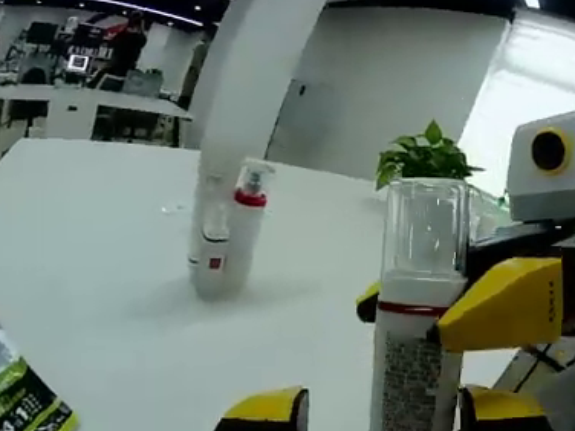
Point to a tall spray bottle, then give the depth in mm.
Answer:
[415,359], 85 mm

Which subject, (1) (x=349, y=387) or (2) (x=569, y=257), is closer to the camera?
(2) (x=569, y=257)

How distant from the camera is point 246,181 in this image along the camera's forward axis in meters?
0.397

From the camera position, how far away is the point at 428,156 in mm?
1018

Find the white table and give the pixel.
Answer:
(75, 252)

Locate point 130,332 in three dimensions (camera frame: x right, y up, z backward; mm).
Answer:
(-173, -113, -297)

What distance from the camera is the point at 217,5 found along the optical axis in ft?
15.787

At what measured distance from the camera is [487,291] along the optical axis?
74mm

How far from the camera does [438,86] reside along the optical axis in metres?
2.469

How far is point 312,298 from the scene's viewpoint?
1.506 feet

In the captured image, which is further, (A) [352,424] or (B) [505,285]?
(A) [352,424]

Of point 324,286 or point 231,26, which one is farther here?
point 231,26

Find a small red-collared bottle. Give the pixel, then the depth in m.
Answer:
[248,199], 0.397 m

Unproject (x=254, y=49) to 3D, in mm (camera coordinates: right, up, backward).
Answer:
(-373, 1444, -2593)

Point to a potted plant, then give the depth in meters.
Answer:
(424,153), 1.043 meters

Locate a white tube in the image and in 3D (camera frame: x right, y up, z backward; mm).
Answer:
(216, 222), at (-83, -7, -368)

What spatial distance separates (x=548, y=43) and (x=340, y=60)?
85.84 inches

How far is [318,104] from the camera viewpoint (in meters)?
3.472

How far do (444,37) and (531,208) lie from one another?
308.6cm

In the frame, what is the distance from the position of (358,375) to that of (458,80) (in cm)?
277.3

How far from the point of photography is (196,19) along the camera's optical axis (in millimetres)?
5476

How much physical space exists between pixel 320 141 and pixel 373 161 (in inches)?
29.12
